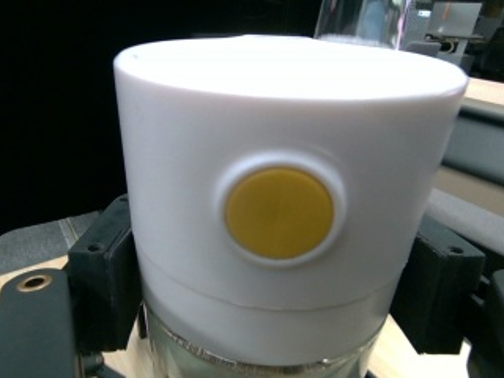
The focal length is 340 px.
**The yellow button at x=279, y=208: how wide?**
approx. 16mm

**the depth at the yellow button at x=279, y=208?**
approx. 50mm

